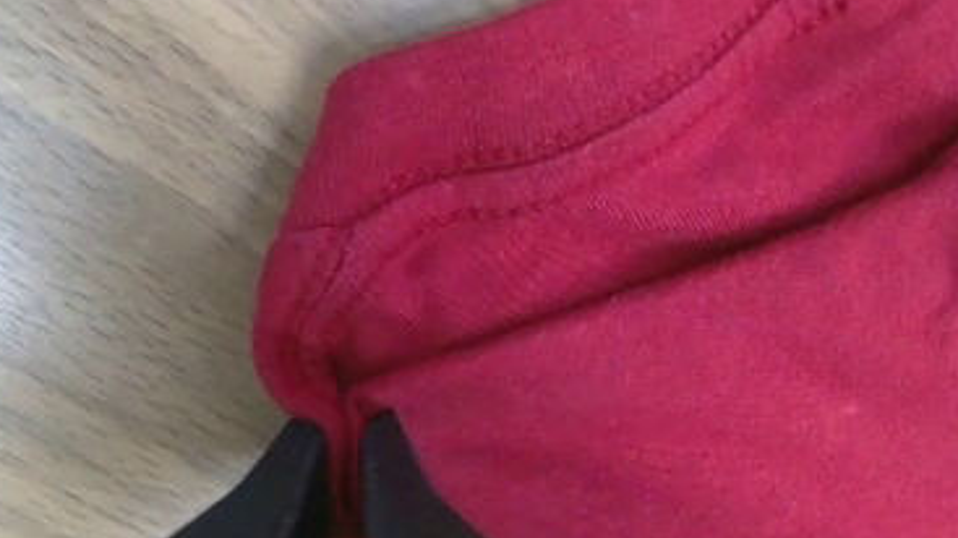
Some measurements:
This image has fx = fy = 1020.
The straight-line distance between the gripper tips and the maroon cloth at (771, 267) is 2.6 inches.
